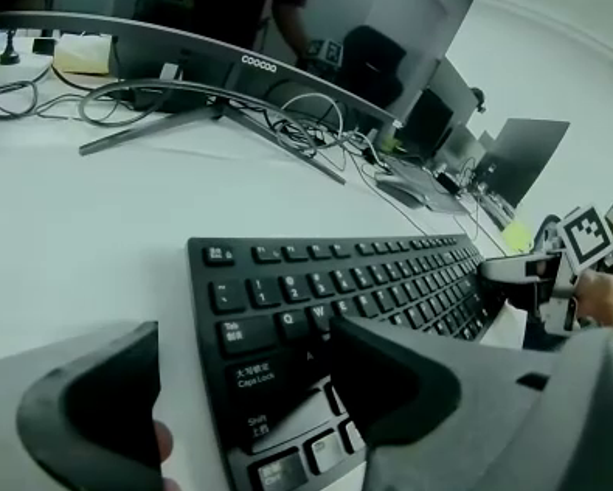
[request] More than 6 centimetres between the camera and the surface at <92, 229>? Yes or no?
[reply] yes
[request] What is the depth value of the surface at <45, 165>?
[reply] 10.6 centimetres
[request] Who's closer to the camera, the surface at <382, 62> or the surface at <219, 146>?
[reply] the surface at <219, 146>
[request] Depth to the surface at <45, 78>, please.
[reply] 15.0 centimetres
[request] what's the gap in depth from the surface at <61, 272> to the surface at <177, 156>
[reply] 11.2 centimetres
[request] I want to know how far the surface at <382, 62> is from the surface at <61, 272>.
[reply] 44.6 centimetres
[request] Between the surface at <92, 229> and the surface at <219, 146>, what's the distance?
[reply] 18.0 centimetres
